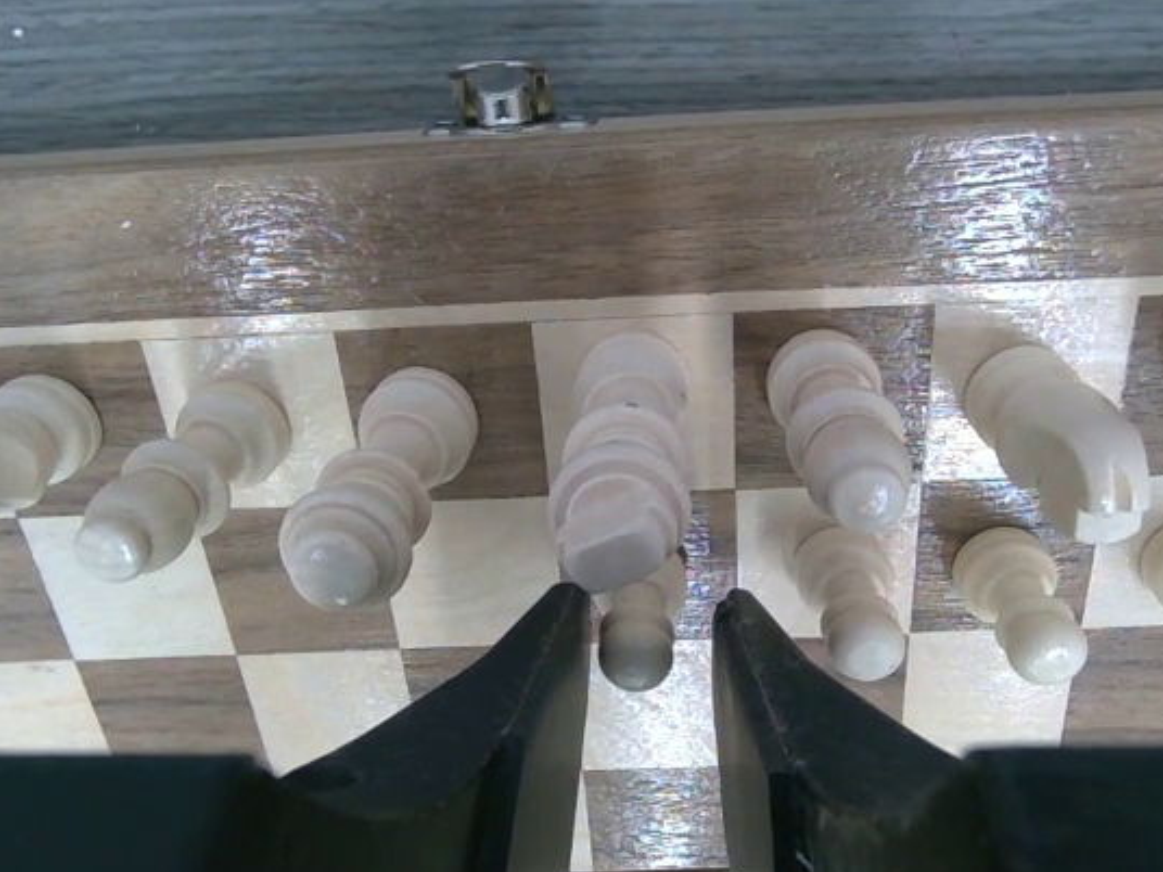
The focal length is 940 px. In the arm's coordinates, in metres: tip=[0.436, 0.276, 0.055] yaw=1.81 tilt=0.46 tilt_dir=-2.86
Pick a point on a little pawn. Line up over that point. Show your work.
Little pawn: at (636, 636)
Going straight down, the gripper lands at: (644, 608)
Offset right in the picture ≈ 0.000 m
Offset up in the picture ≈ 0.002 m
Picture right, in the arm's axes = (cos(yaw), sin(yaw)) = (cos(1.81), sin(1.81)) = (-0.237, 0.972)
Picture up, in the arm's axes = (-sin(yaw), cos(yaw)) = (-0.972, -0.237)
Move = offset right × picture right + offset up × picture up = 0.000 × (-0.237, 0.972) + 0.002 × (-0.972, -0.237) = (-0.002, 0.000) m
Target = tip + move = (0.436, 0.276) + (-0.002, 0.000) = (0.434, 0.276) m
Distance to move = √((-0.002)² + 0.000²) = 0.002 m
Lined up before moving (within 0.02 m)? 0.002 < 0.02, so yes
